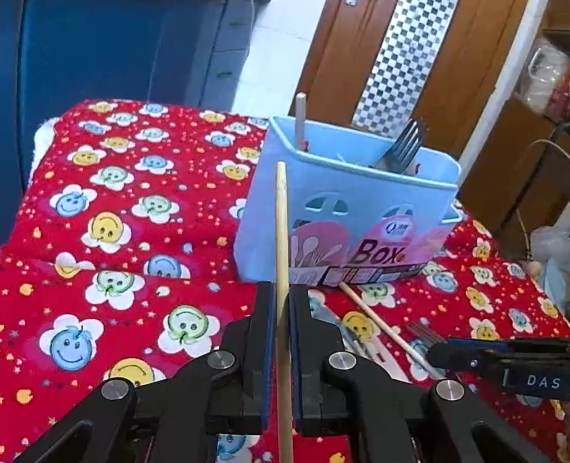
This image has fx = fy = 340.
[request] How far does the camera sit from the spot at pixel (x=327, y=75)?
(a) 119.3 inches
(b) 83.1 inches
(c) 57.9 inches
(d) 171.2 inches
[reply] c
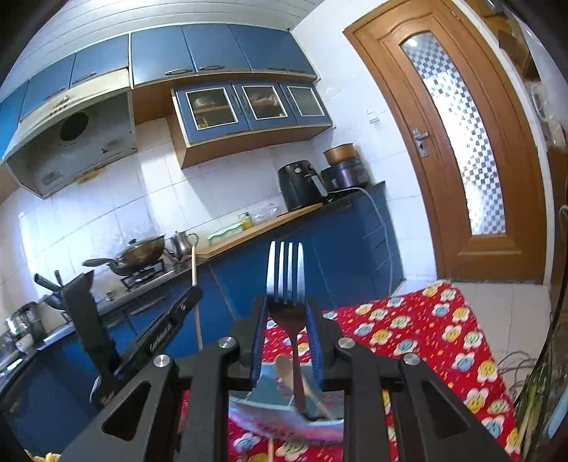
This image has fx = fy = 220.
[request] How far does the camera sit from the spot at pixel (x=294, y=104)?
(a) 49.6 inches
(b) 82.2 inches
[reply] a
